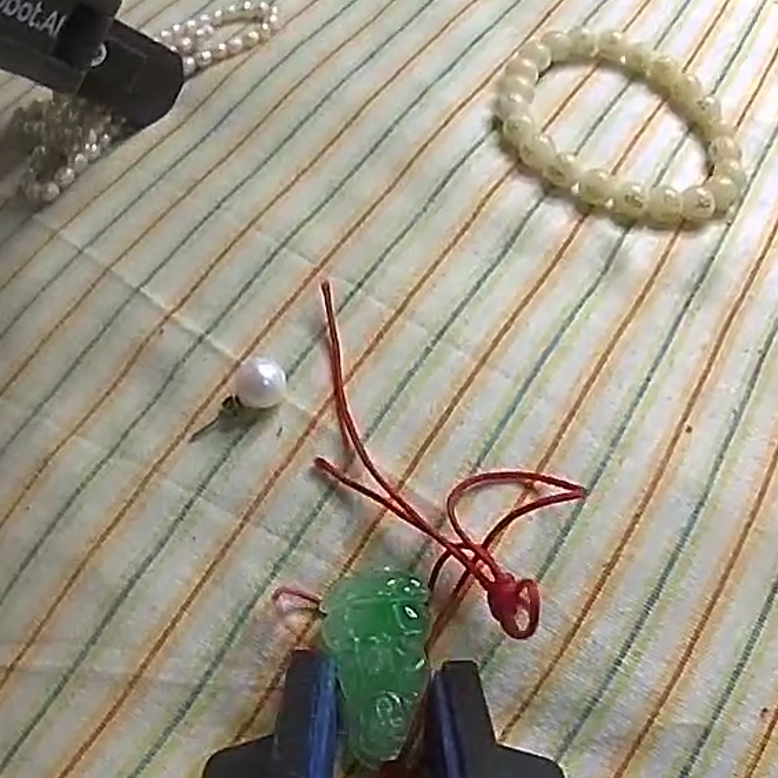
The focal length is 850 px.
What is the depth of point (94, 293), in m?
0.160
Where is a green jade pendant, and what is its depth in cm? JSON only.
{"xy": [373, 616], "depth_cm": 12.7}
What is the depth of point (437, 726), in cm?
10.7
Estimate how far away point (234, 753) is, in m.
0.097
